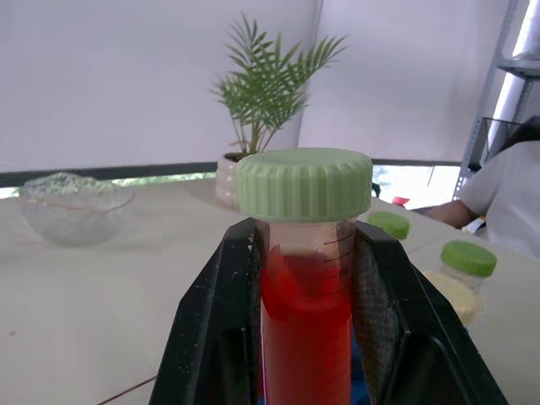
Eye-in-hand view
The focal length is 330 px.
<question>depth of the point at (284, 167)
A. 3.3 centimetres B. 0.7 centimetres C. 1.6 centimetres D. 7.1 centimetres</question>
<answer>D. 7.1 centimetres</answer>
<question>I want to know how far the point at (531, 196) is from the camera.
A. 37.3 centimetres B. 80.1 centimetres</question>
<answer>B. 80.1 centimetres</answer>
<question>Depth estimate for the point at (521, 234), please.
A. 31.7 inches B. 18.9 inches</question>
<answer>A. 31.7 inches</answer>
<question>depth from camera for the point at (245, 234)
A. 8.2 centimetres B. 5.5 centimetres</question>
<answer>A. 8.2 centimetres</answer>
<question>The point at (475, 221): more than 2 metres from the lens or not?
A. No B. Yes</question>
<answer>A. No</answer>
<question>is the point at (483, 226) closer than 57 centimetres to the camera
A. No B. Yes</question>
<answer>A. No</answer>
